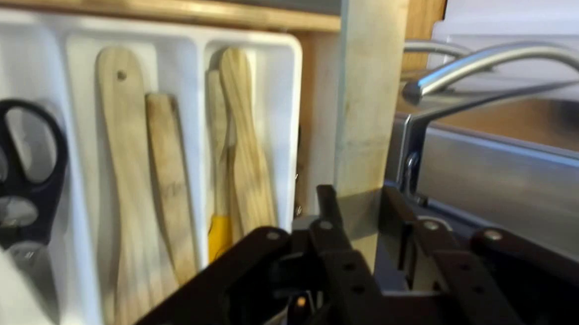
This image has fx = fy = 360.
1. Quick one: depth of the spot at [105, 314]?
I'd estimate 31.6 cm.
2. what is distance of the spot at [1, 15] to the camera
Roughly 20.1 cm.
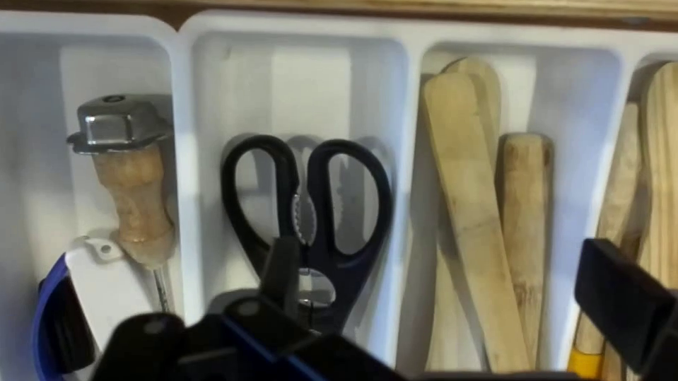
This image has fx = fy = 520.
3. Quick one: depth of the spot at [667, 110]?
I'd estimate 25.6 cm.
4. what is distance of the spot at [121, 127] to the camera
Roughly 21.8 cm.
